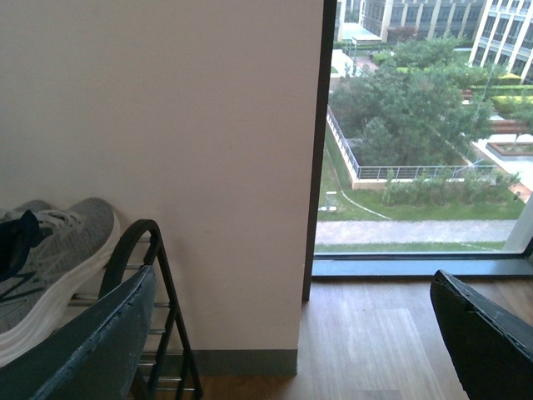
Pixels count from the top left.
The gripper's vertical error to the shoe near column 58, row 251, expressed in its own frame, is 7 inches down.
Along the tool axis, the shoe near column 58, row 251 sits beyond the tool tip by 10 inches.
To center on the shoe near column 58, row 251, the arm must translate left.
